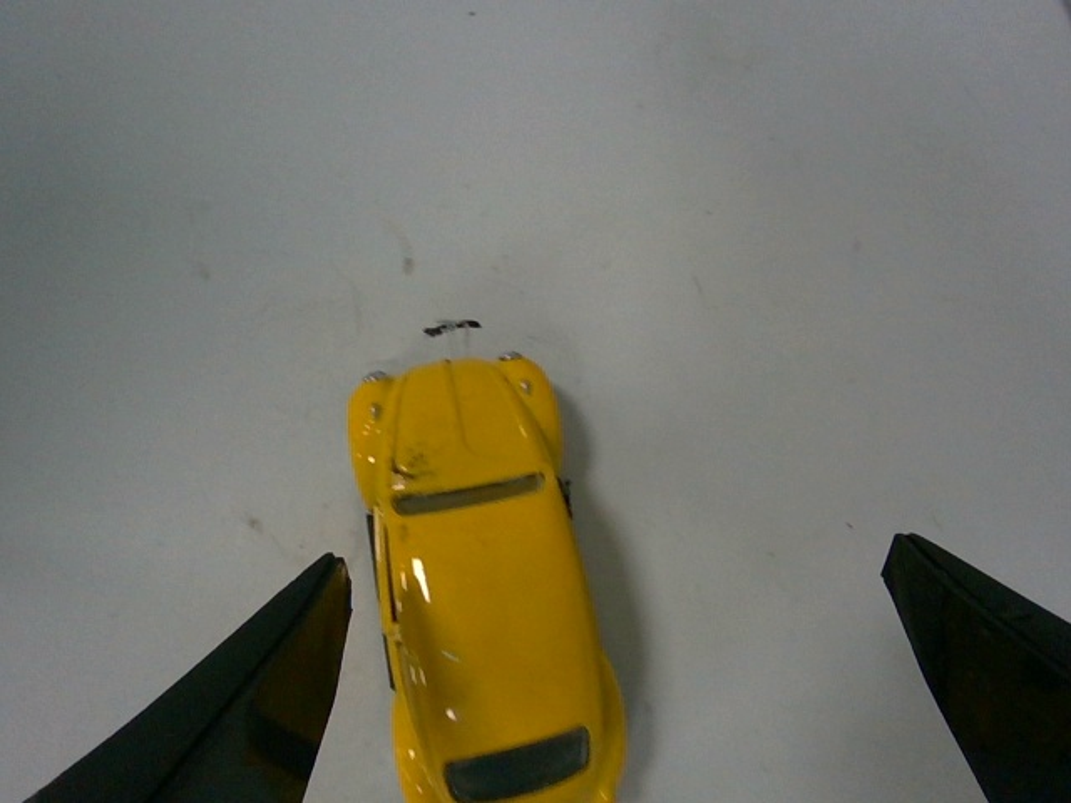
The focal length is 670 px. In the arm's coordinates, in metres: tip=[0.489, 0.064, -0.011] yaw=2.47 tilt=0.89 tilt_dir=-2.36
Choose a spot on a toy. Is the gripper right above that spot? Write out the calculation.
Toy: at (507, 698)
Spot straight below the gripper: (558, 576)
Offset right in the image ≈ -0.008 m
Offset up in the image ≈ -0.020 m
Image right, in the arm's axes = (cos(yaw), sin(yaw)) = (cos(2.47), sin(2.47)) = (-0.783, 0.622)
Image up, in the arm's axes = (-sin(yaw), cos(yaw)) = (-0.622, -0.783)
Move = offset right · image right + offset up · image up = -0.008 · (-0.783, 0.622) + (-0.020) · (-0.622, -0.783) = (0.019, 0.011) m
Target = tip + move = (0.489, 0.064) + (0.019, 0.011) = (0.508, 0.075) m
Distance to move = √(0.019² + 0.011²) = 0.022 m
Lined up (within 0.02 m)? 0.022 ≥ 0.02, so no
